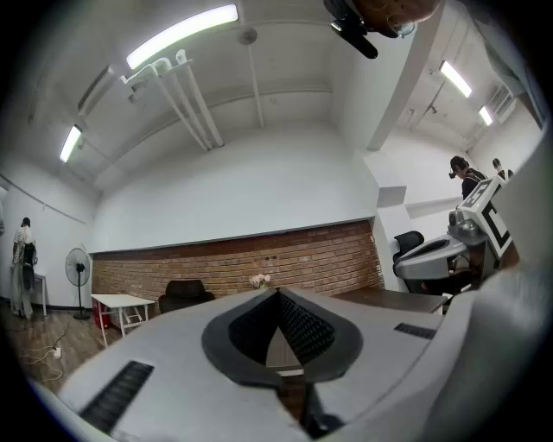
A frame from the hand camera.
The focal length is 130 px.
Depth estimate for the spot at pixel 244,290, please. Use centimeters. 114.6 cm
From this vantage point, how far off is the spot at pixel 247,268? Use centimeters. 122.1 cm
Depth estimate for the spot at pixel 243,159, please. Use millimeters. 1549 mm
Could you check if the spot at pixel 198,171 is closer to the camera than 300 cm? yes
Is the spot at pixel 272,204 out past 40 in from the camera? yes
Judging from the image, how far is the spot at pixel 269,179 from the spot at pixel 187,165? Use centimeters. 134.5 cm
